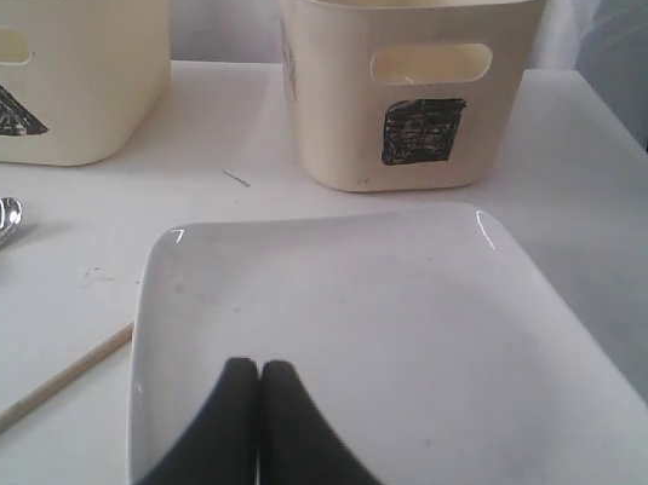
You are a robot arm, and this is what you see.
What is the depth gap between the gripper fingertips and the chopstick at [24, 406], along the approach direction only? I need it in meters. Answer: That'd be 0.163 m.
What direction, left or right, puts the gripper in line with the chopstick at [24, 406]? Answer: Going by the photo, left.
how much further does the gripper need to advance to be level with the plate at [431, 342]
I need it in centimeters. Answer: 19.4 cm or so.
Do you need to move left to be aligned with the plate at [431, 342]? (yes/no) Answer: no
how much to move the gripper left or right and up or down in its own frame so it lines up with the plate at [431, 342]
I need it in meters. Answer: Move 0.100 m right and 0.101 m down.
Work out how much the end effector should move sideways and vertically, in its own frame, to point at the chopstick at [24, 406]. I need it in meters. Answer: Move 0.119 m left and 0.119 m down.
